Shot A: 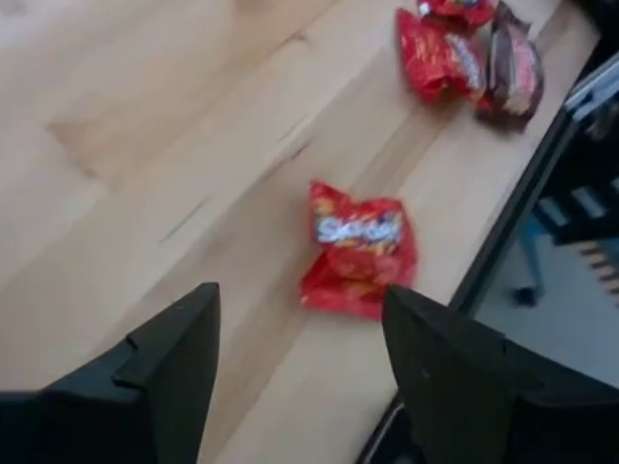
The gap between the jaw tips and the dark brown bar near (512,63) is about 293 mm.
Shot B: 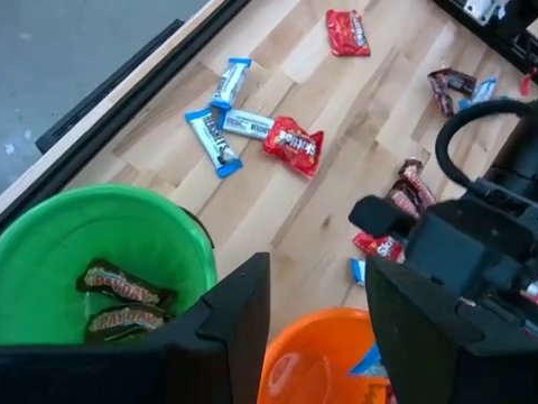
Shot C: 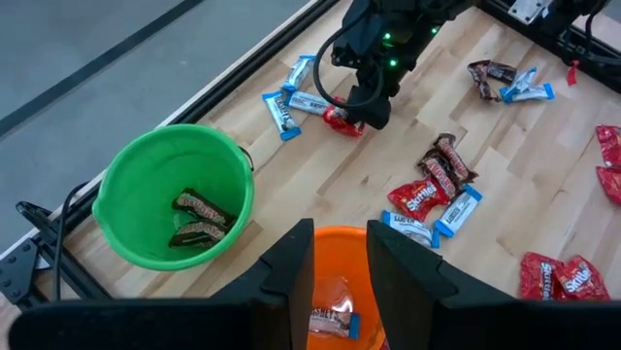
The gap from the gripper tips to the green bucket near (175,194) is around 401 mm.
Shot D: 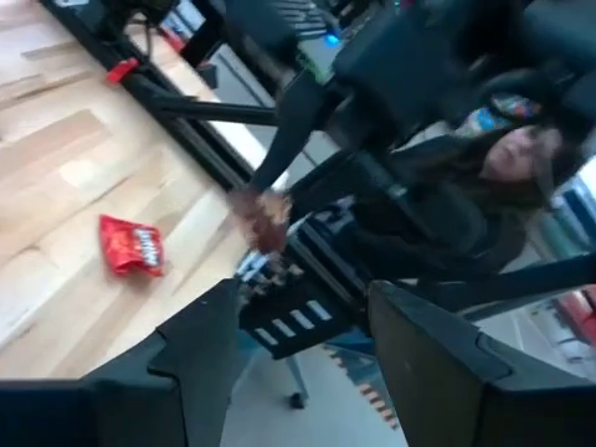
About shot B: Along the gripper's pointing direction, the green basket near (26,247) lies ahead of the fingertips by 155 mm.
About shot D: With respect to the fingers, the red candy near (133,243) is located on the left.
